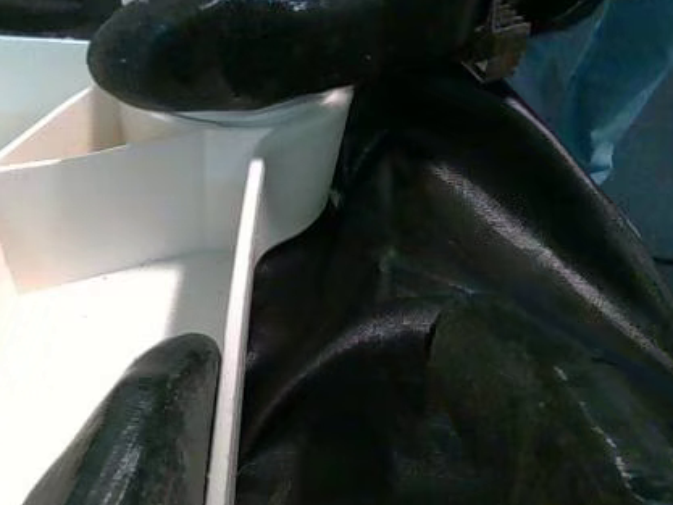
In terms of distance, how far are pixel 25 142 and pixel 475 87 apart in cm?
10.4

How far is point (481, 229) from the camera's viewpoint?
15.0 centimetres

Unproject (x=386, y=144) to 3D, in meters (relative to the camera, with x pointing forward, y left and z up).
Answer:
(0.166, -0.012, 0.027)

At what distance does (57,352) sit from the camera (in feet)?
0.44

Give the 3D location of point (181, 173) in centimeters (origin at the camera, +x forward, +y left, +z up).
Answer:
(14.3, 3.4, 1.7)

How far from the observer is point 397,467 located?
0.12 meters

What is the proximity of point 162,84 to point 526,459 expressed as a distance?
3.48 inches

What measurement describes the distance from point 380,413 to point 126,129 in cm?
9.1

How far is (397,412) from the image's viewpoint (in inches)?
4.79

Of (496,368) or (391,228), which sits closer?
(496,368)

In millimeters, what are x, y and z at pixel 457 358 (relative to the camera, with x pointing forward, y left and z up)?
(94, -17, -15)

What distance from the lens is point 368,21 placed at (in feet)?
0.40

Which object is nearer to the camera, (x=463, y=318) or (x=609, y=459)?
(x=609, y=459)

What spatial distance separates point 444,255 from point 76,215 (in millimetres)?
81

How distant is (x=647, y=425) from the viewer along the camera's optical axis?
69mm

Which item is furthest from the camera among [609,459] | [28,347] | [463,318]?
[28,347]

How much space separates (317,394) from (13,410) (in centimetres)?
6.0

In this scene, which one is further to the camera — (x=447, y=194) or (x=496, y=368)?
(x=447, y=194)

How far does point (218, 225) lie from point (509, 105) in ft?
0.24

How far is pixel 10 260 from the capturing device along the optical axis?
139mm

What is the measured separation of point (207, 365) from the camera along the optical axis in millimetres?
88

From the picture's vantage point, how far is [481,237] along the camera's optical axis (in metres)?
0.15

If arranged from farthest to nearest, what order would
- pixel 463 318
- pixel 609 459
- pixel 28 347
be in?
pixel 28 347 → pixel 463 318 → pixel 609 459
